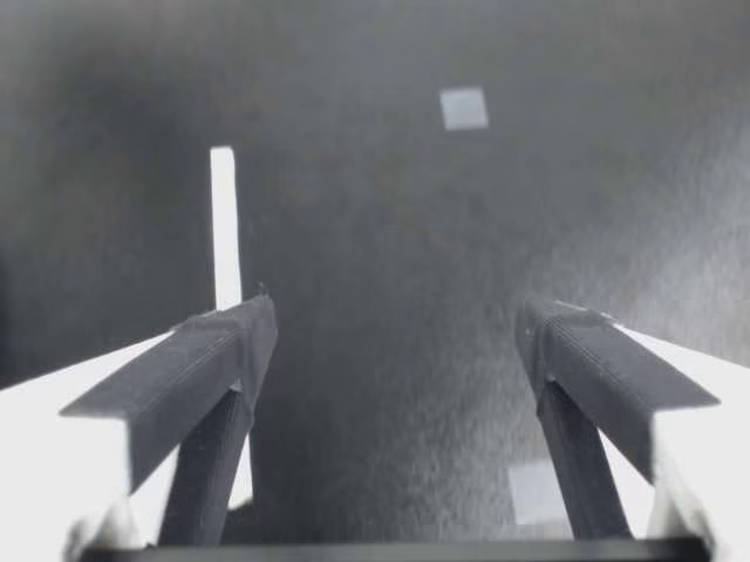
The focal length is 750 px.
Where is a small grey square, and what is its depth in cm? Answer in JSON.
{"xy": [464, 108], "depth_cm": 32.2}
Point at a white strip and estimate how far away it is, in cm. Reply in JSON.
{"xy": [227, 278], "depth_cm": 29.4}
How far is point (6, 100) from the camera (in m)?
0.320
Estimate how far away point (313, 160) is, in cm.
31.2
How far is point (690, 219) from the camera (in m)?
0.305
